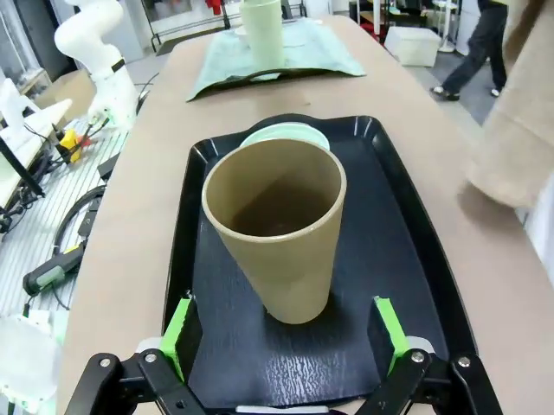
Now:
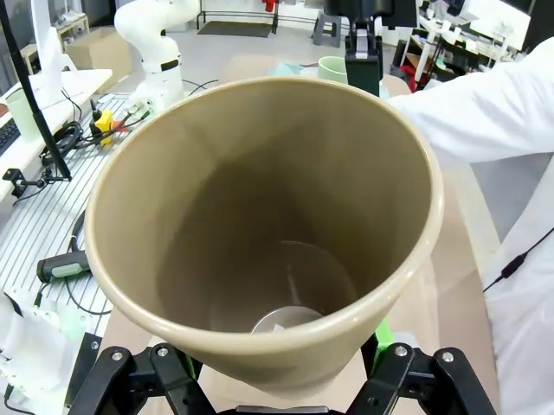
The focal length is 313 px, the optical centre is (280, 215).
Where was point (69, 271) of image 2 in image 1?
[52, 275]
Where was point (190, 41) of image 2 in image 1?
[150, 65]
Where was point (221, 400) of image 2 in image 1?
hidden
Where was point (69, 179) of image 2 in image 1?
[43, 196]
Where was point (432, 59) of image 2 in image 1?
[384, 8]
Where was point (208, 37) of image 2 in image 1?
[165, 55]
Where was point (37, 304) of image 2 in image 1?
[26, 315]
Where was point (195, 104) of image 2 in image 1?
moved
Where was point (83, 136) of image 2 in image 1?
[53, 159]
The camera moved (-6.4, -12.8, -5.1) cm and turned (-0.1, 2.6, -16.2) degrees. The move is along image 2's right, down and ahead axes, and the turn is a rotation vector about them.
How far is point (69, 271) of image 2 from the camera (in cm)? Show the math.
In image 1: (52, 275)
Lens distortion: too large to triangulate
Depth by eye ~ 53.0 cm
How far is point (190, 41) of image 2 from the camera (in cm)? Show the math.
In image 1: (150, 65)
Lens distortion: too large to triangulate
Depth by eye ~ 316.0 cm
